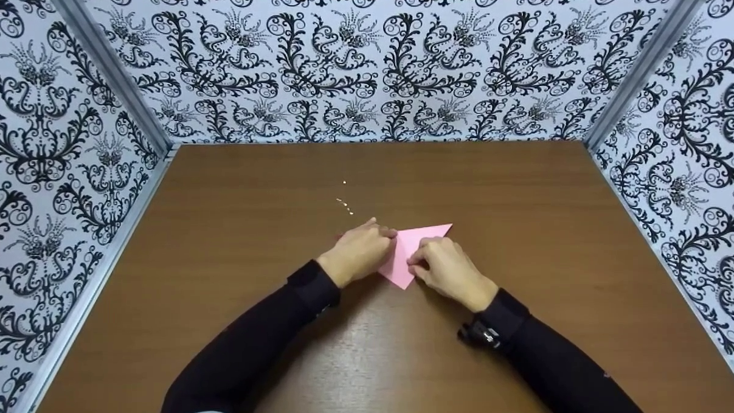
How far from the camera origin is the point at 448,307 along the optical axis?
57.7 cm

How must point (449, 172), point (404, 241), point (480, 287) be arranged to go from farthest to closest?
point (449, 172), point (404, 241), point (480, 287)

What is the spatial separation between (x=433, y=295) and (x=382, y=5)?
567 mm

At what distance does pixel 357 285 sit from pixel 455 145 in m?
0.51

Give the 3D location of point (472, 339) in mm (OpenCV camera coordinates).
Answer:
(173, 217, 515)

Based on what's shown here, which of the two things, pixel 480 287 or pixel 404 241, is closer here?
pixel 480 287

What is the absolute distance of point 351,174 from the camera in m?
0.80

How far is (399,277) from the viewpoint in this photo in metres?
0.61

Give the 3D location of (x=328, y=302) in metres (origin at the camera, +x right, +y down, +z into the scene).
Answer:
(-0.062, 0.153, 0.509)

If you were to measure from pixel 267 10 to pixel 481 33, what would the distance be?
0.44 metres

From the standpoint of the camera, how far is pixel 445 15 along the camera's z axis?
0.64 metres

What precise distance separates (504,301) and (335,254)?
271 millimetres

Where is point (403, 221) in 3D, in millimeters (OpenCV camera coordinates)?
(82, 33, 709)

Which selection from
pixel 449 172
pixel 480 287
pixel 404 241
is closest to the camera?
pixel 480 287

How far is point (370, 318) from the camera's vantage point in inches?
22.12

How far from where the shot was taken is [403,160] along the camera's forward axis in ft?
2.79

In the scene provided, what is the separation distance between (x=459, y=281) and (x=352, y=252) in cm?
17.8

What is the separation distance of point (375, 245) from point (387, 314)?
0.13 m

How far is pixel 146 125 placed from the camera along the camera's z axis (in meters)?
0.84

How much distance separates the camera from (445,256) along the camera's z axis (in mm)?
528

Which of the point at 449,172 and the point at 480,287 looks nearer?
the point at 480,287

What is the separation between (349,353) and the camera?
0.52m

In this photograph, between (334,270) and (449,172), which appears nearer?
(334,270)
